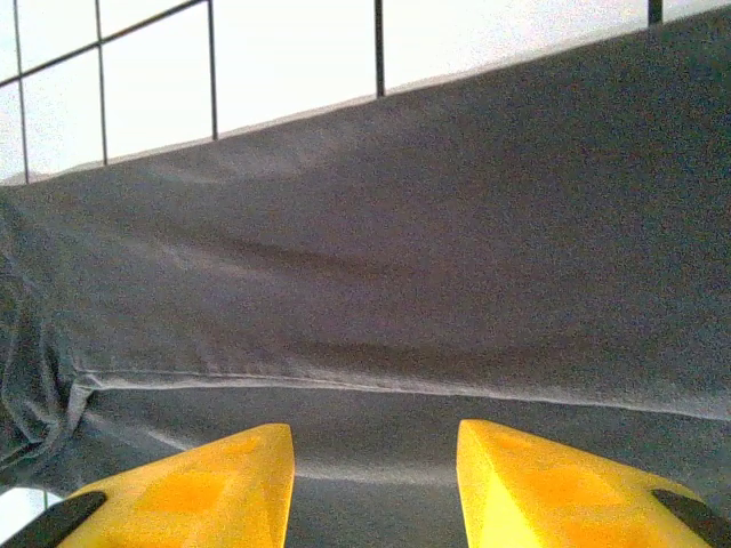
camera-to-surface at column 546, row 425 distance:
16.6 cm
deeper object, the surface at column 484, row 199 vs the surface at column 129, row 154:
The surface at column 129, row 154
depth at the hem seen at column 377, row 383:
19.6 cm
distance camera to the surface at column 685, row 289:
14.3 cm
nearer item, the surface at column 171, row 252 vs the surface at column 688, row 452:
The surface at column 688, row 452
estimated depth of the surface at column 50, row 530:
5.6 cm
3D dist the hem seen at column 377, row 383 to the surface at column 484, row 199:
8.9 cm
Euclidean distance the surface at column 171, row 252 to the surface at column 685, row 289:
24.3 cm
